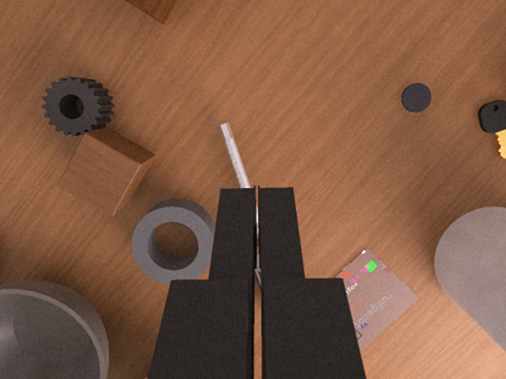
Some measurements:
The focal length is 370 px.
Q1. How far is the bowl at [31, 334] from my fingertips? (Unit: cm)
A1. 20.6 cm

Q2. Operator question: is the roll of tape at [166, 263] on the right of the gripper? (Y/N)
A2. N

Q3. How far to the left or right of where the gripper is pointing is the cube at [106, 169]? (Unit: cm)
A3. 8.4 cm to the left

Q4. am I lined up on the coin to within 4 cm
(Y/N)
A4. N

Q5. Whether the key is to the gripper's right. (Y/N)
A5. Y

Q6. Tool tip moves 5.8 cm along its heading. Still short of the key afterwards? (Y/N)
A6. Y

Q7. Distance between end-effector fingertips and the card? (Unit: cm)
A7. 14.6 cm

